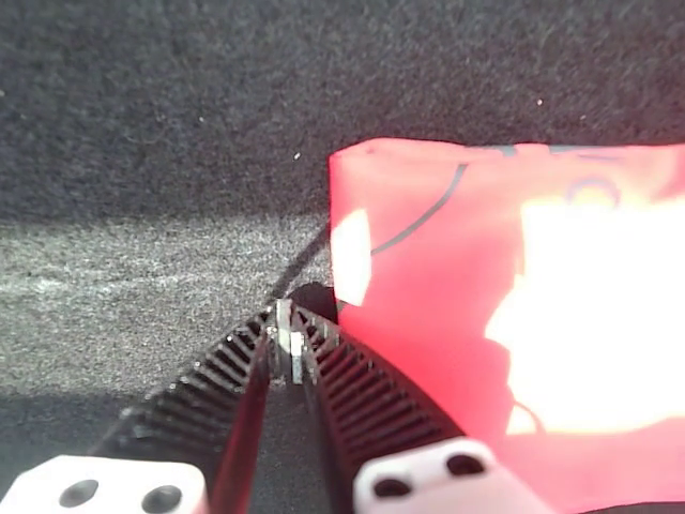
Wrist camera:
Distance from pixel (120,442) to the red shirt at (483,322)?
0.092 metres
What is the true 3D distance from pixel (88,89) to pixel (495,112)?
0.099 metres
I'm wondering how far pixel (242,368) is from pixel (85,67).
0.080 metres
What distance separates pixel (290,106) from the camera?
0.120 metres
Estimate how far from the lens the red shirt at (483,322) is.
0.131 metres
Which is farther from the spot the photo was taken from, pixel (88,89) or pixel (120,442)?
pixel (88,89)
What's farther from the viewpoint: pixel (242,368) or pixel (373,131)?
pixel (373,131)
